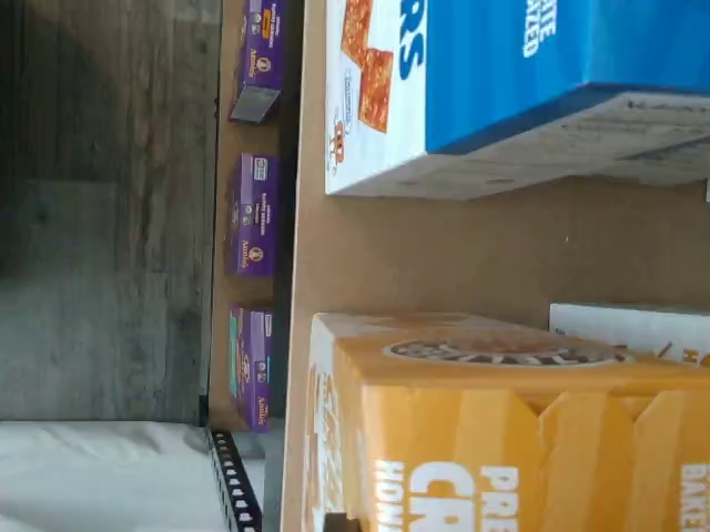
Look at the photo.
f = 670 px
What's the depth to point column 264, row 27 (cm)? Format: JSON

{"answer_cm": 76.8}

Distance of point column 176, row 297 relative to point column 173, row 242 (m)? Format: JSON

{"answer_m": 0.084}

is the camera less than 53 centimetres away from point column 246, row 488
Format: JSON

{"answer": false}

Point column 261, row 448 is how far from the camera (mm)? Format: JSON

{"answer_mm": 982}

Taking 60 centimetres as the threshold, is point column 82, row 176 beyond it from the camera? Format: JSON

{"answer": true}

